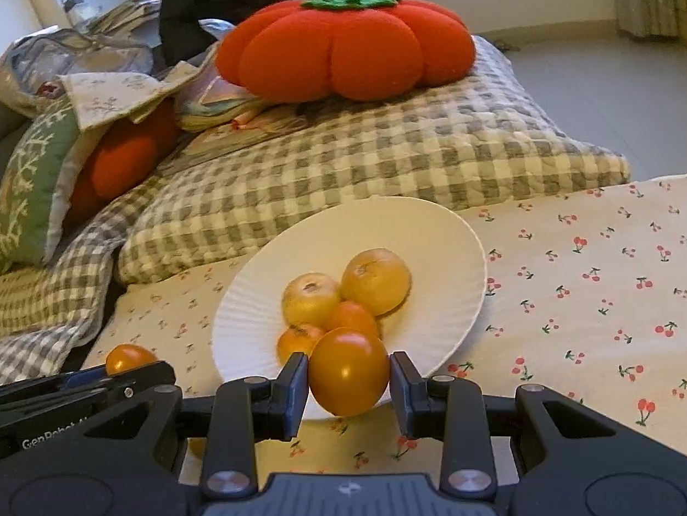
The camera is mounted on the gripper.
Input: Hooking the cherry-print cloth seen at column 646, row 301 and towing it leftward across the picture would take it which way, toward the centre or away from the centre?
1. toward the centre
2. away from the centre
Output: 1
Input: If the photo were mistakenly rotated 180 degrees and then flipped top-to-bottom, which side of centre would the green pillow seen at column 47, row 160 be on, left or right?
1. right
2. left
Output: 1
